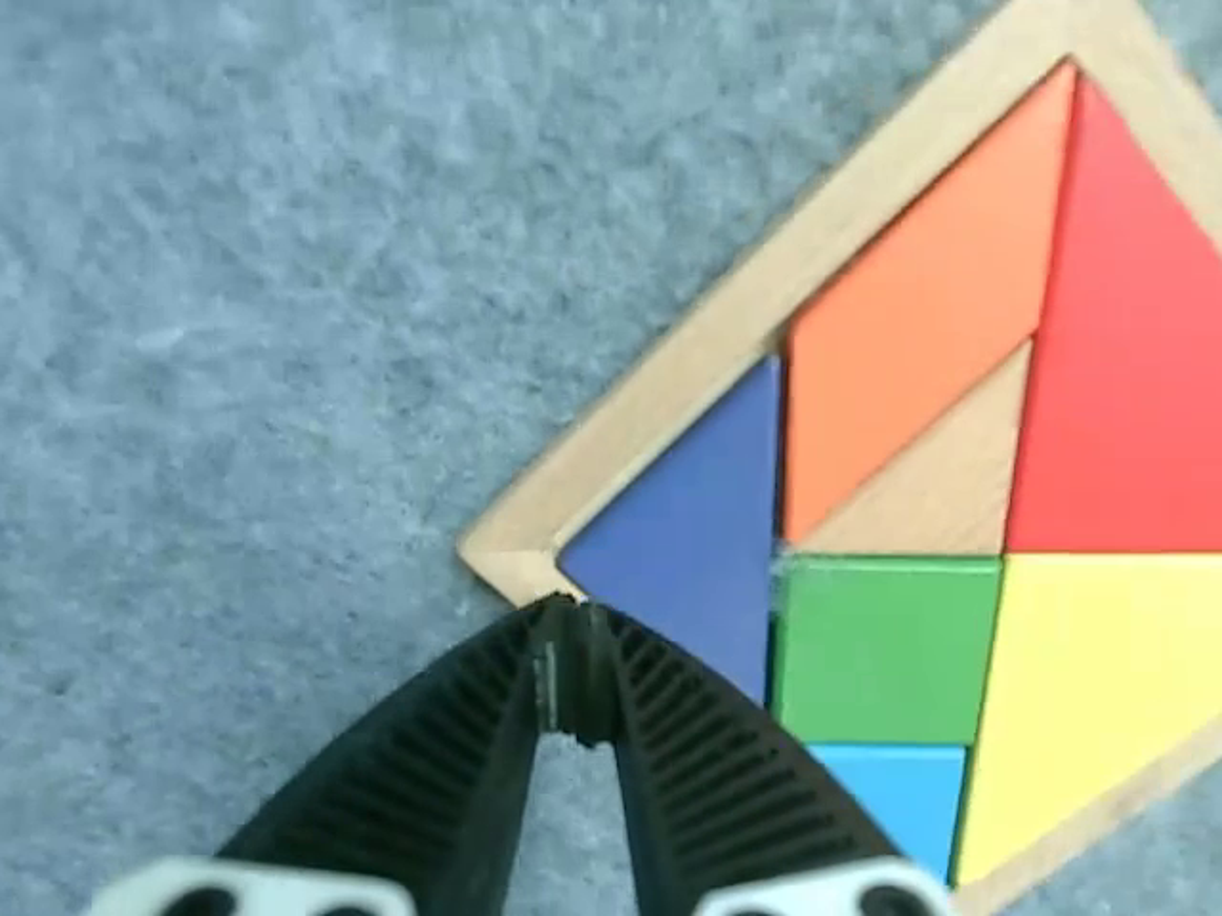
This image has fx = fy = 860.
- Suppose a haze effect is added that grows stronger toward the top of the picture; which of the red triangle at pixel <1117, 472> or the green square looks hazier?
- The red triangle
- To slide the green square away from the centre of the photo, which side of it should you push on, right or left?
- Left
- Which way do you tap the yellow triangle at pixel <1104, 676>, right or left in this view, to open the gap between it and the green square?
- Right
